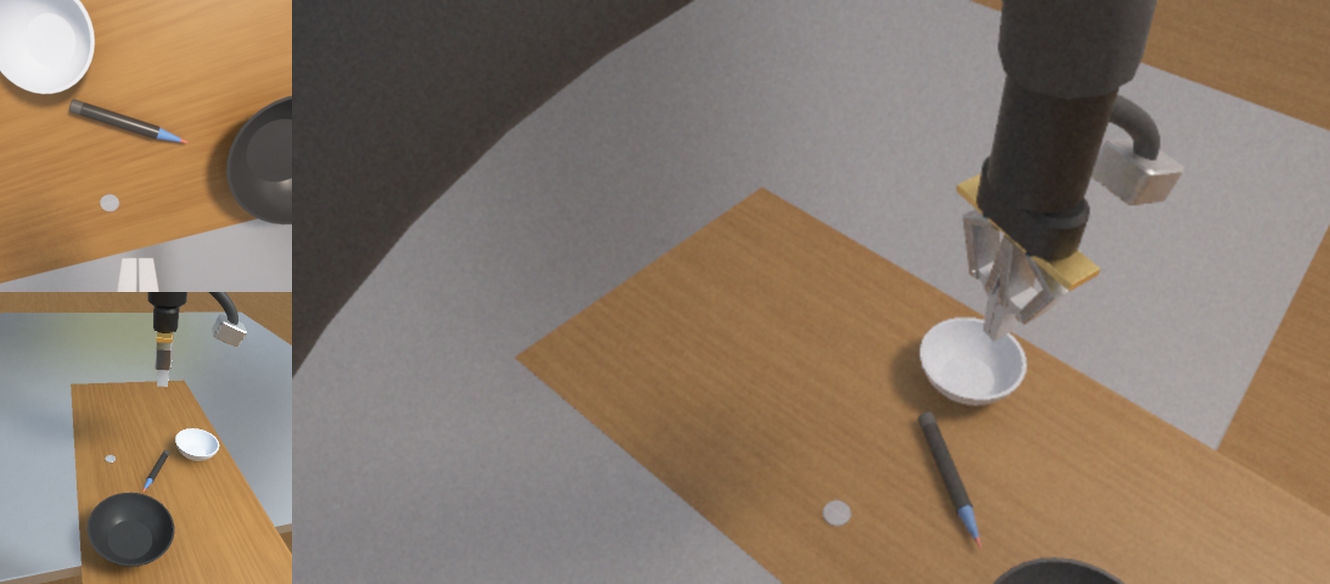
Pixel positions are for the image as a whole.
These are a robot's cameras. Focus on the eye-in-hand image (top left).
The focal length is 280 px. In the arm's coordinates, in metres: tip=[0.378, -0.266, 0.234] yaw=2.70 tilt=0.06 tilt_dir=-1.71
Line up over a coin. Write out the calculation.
Coin: pixel (109, 202)
Going straight down, the gripper lands at: (140, 133)
Offset right in the picture ≈ -0.035 m
Offset up in the picture ≈ -0.084 m
Picture right, in the arm's axes = (cos(yaw), sin(yaw)) = (cos(2.70), sin(2.70)) = (-0.904, 0.427)
Picture up, in the arm's axes = (-sin(yaw), cos(yaw)) = (-0.427, -0.904)
Move = offset right × picture right + offset up × picture up = -0.035 × (-0.904, 0.427) + (-0.084) × (-0.427, -0.904) = (0.068, 0.061) m
Target = tip + move = (0.378, -0.266) + (0.068, 0.061) = (0.446, -0.205) m
Distance to move = √(0.068² + 0.061²) = 0.091 m
Lined up to begin with (within 0.02 m)? 0.091 ≥ 0.02, so no
